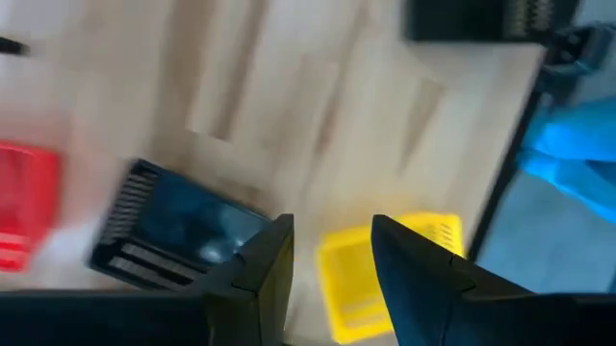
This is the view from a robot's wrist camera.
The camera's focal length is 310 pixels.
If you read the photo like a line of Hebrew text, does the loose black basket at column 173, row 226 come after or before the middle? after
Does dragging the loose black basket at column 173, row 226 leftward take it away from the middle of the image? yes
